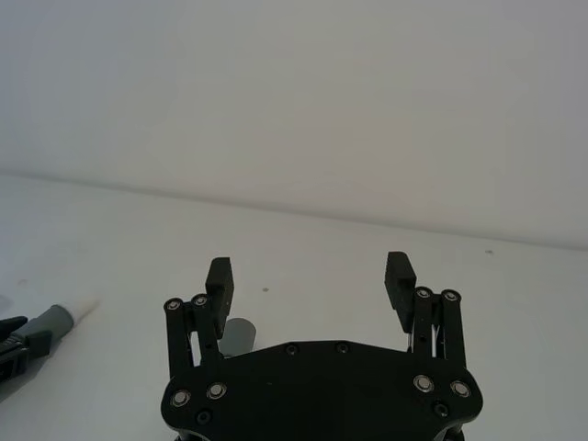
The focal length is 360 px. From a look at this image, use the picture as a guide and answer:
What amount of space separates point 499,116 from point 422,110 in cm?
7.2

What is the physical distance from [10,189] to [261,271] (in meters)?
0.47

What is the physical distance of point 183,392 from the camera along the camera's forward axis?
0.10 meters

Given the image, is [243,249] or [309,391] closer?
[309,391]

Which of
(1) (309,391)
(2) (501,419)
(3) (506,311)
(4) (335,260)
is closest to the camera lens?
(1) (309,391)

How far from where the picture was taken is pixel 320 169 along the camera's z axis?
17.19 inches

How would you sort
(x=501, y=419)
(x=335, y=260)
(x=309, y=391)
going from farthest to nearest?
(x=335, y=260) > (x=501, y=419) > (x=309, y=391)

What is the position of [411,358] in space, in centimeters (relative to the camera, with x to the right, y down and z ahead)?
(3.6, 4.4, 11.3)

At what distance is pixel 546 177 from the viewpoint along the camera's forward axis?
0.36m

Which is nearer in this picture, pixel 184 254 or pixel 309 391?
pixel 309 391

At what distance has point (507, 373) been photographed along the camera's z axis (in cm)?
24.7

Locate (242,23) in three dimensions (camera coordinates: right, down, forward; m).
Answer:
(-0.056, -0.206, 0.375)

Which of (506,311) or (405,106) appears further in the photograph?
(405,106)

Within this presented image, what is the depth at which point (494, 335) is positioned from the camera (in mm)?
273

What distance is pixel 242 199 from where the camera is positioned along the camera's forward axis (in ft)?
1.63

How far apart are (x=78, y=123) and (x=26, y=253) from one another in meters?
0.21

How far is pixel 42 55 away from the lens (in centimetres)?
48.0

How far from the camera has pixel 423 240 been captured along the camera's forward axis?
39.7 cm

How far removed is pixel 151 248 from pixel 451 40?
0.37 m

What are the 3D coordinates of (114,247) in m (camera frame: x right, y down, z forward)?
(-0.207, 0.031, 0.410)

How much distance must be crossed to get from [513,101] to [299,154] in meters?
0.23

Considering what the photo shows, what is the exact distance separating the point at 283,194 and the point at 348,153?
0.10m

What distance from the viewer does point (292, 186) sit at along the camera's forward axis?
0.46 meters
